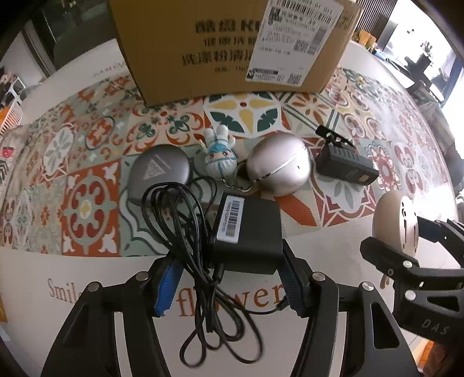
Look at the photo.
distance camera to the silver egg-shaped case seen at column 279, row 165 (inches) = 5.2
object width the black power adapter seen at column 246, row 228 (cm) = 4.1
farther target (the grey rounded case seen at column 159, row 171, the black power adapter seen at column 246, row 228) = grey rounded case
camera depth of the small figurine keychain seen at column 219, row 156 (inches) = 5.4
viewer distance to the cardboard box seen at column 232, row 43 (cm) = 11.9
